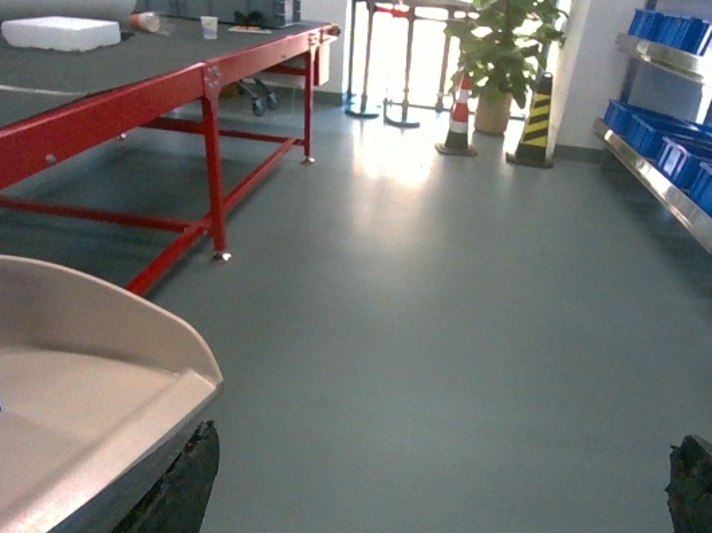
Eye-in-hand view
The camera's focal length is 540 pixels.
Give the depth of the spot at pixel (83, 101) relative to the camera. 131.1 cm
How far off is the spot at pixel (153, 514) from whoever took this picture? 7.8 cm
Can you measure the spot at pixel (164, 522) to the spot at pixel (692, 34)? 321.5 cm
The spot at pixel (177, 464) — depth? 8.5 cm
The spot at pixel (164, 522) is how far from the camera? 8.0 cm
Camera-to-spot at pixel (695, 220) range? 221.1 cm
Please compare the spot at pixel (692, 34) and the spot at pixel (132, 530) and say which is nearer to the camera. the spot at pixel (132, 530)
